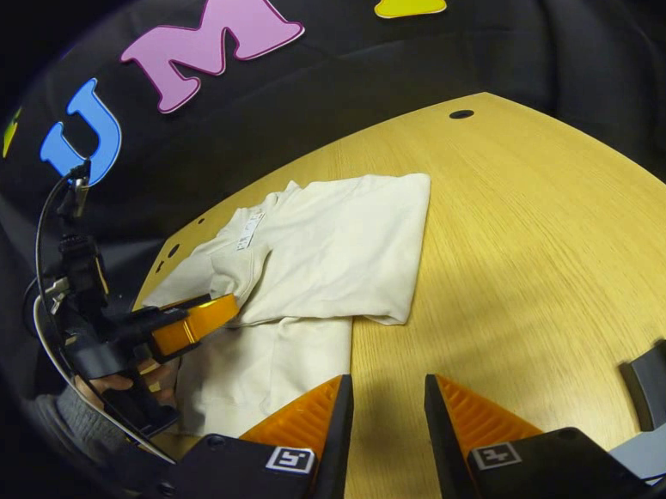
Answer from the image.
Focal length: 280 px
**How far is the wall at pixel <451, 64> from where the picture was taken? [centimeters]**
It's roughly 48.7 cm from the lens.

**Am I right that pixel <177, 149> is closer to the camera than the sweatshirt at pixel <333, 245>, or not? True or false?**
False.

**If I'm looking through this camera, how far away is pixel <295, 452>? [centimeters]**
It's 6.8 cm away.

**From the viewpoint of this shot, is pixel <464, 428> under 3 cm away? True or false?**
False.

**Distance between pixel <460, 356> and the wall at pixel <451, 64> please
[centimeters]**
approx 71.0 cm

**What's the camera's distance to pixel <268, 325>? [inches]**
Roughly 11.9 in.

